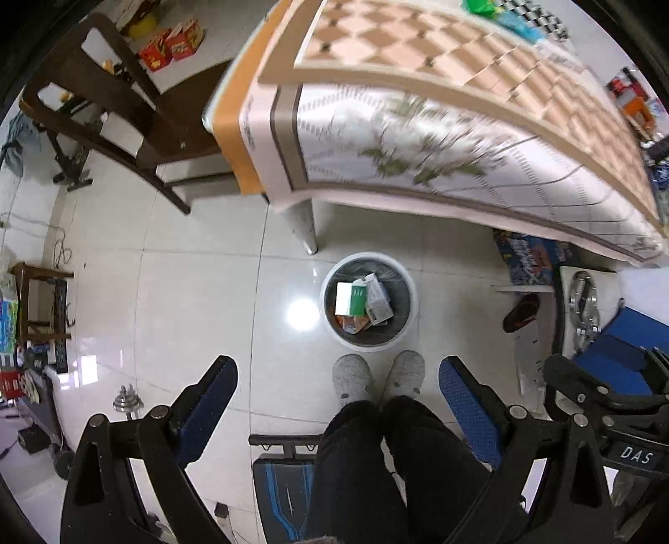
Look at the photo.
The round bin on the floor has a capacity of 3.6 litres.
[request] What's the z-distance of point x=195, y=336 from the camera? Use mm.
[reply] 879 millimeters.
[request] Which object lies further away from the lens, point x=238, y=134 or the spot seen at x=404, y=312?
[reply] The spot seen at x=404, y=312.
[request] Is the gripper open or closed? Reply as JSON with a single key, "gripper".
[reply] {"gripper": "open"}
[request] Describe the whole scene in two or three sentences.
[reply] The camera looks down on a room with a shiny, pale tiled floor, where a person in dark trousers and grey footwear stands in front of a round bin holding some small boxes. A table with a patterned, floral cloth fills much of the top, with a dark wooden chair to its left. Black gripper parts with blue pads show along the lower part of the view, and various household items sit around the edges.
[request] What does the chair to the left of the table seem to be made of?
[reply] It seems to be made of dark brown wood.
[request] Give me the depth of the spot seen at x=379, y=299. Use mm.
[reply] 758 millimeters.
[request] Check if point x=447, y=438 is closer to camera than point x=336, y=362. (Y/N)
[reply] Y.
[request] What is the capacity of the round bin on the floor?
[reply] The round bin has a capacity of 3.6 litres.
